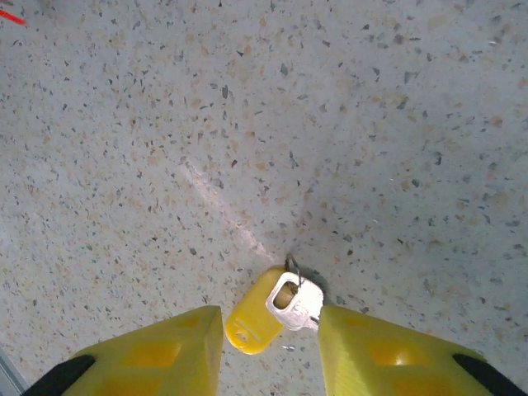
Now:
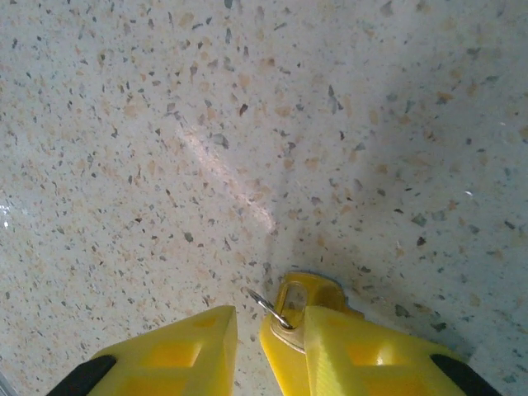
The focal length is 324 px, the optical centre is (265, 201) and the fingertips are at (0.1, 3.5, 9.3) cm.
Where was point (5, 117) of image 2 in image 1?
[50, 159]
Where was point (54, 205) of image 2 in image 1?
[85, 228]
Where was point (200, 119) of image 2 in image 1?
[203, 168]
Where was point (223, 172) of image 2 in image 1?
[219, 204]
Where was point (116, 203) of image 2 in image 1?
[137, 226]
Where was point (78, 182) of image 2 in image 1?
[107, 210]
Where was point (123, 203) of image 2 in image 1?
[143, 226]
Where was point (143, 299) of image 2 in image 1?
[155, 301]
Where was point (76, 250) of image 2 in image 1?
[101, 263]
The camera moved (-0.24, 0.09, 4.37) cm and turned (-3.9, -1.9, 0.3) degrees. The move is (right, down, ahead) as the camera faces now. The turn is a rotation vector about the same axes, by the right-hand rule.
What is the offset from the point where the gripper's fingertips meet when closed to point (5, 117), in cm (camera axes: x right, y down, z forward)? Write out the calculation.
In image 1: (50, 159)
Lens distortion: small
Without the rotation = (50, 159) rotated by (3.9, 1.9, -0.3) degrees = (63, 139)
Parallax in x = 63 - 5 = 58 px
Pixels from centre = 63 - 265 = -202 px
Depth = (focal length * move right - pixels from centre * move ahead) / parallax = (324 * (-0.24) - (-202) * 4.37) / 58 = (-77.76 - (-882.74)) / 58 = 804.98 / 58 = 13.9 cm
Right of the camera = (x - centre x) * depth / focal length = (5 - 265) * 13.9 / 324 = -11.2 cm
Down from the camera = (y - centre y) * depth / focal length = (117 - 201) * 13.9 / 324 = -3.6 cm
Offset = (right, down, depth) - fingertips = (-11.2, -3.6, 13.9) - (0.1, 3.5, 9.3) = (-11.3, -7.1, 4.6) cm
Between the fingers? no
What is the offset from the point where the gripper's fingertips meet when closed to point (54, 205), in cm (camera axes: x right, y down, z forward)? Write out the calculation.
In image 1: (85, 228)
Lens distortion: small
Without the rotation = (85, 228) rotated by (3.9, 1.9, -0.3) degrees = (99, 206)
Parallax in x = 99 - 54 = 45 px
Pixels from centre = 99 - 265 = -166 px
Depth = (focal length * move right - pixels from centre * move ahead) / parallax = (324 * (-0.24) - (-166) * 4.37) / 45 = (-77.76 - (-725.42)) / 45 = 647.66 / 45 = 14.4 cm
Right of the camera = (x - centre x) * depth / focal length = (54 - 265) * 14.4 / 324 = -9.4 cm
Down from the camera = (y - centre y) * depth / focal length = (205 - 201) * 14.4 / 324 = 0.2 cm
Offset = (right, down, depth) - fingertips = (-9.4, 0.2, 14.4) - (0.1, 3.5, 9.3) = (-9.5, -3.3, 5.1) cm
Between the fingers? no
